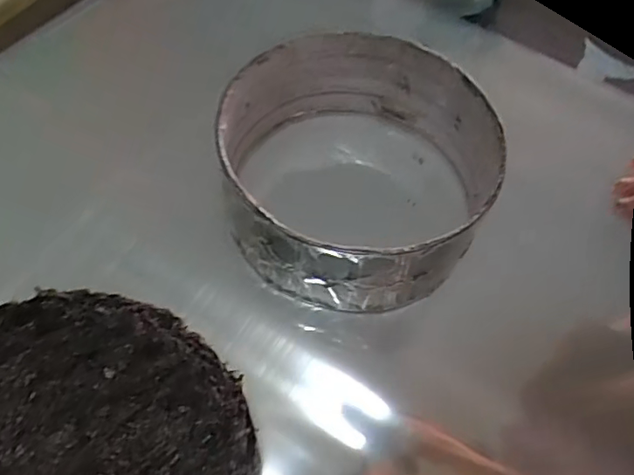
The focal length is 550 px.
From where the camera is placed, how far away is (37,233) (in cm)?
55.7

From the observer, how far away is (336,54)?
18.62 inches

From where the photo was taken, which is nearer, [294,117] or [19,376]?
[19,376]

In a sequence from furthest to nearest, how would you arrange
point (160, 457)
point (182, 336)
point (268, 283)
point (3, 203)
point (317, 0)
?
point (317, 0) > point (3, 203) > point (268, 283) > point (182, 336) > point (160, 457)

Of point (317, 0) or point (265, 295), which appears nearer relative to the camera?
point (265, 295)

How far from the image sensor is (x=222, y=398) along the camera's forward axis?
296 millimetres

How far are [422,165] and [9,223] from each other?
1.336 feet

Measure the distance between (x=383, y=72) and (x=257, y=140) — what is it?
126 mm

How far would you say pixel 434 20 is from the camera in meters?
0.628

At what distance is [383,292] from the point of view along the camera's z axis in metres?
0.392

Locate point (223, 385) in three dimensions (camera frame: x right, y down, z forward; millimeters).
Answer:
(-51, 80, 300)

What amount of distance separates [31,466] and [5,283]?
14.15 inches

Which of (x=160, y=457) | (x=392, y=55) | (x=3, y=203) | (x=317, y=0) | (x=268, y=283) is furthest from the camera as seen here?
(x=317, y=0)

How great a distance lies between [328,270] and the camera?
36.3 cm

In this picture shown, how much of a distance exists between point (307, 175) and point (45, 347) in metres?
0.330

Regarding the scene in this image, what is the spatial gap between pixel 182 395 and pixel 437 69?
320mm

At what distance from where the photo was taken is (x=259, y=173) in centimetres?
54.9

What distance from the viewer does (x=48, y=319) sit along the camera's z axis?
0.309 meters

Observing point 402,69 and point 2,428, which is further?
point 402,69

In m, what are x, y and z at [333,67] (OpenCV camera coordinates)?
(0.014, -0.148, 0.482)

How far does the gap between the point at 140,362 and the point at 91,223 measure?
0.960ft

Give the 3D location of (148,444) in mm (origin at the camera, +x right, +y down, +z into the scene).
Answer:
(-86, 107, 284)

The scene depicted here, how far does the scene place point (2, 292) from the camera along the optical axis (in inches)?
22.95
